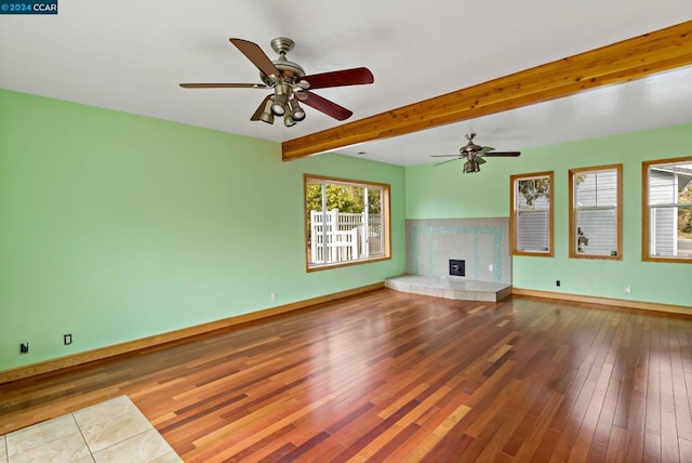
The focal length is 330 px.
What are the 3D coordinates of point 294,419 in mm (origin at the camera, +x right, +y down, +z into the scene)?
(-369, 1346, 2391)

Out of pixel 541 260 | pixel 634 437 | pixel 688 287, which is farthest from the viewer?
pixel 541 260

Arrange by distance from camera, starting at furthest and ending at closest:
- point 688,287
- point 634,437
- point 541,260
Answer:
1. point 541,260
2. point 688,287
3. point 634,437

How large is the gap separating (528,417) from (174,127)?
15.2 ft

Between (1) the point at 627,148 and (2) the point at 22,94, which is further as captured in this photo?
(1) the point at 627,148

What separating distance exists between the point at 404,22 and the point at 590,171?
491 cm

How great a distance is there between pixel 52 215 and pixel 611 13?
4.90 meters

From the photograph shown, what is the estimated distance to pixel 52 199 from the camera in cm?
330

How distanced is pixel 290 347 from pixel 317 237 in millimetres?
2633

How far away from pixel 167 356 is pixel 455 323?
139 inches

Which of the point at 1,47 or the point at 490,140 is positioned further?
the point at 490,140

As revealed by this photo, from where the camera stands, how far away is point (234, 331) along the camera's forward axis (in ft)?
14.4

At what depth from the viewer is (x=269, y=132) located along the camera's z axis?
4.62 meters

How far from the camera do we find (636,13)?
2.11 metres

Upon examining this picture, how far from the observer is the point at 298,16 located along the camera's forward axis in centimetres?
209

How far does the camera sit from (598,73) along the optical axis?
2.53 metres

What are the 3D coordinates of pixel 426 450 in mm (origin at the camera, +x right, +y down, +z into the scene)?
(493, 1340, 2039)

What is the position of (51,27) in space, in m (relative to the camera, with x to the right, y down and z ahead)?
(-1.90, -1.31, 2.15)

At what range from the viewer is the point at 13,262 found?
3.11 m

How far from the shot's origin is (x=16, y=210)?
3.12 m

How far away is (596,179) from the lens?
548 centimetres

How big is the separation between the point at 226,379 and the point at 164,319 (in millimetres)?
1539

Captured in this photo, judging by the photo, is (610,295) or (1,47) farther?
(610,295)
